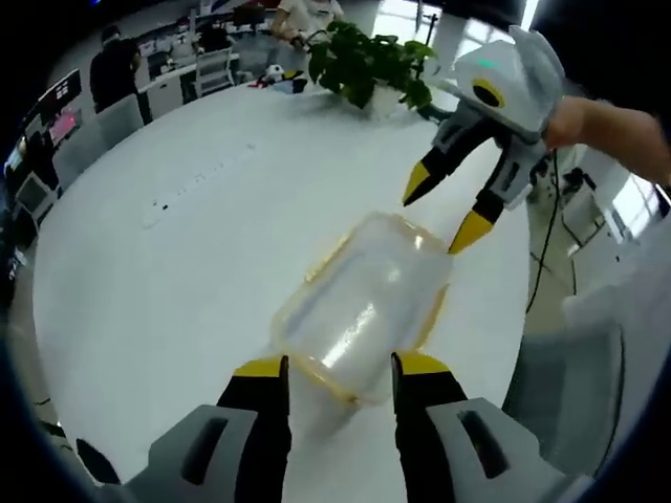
- The spot at pixel (495, 380): how much farther than the spot at pixel (189, 371)? Report lengths in millimetres.
= 33
- The spot at pixel (307, 169): how much farther than the spot at pixel (372, 323)? Report lengths in millimetres.
= 135
- The spot at pixel (307, 79): how much farther than the spot at pixel (212, 180)? Report lengths in millimetres.
= 314
- Need depth of the spot at pixel (419, 262) from the camera. Report lengths in millimetres.
= 294
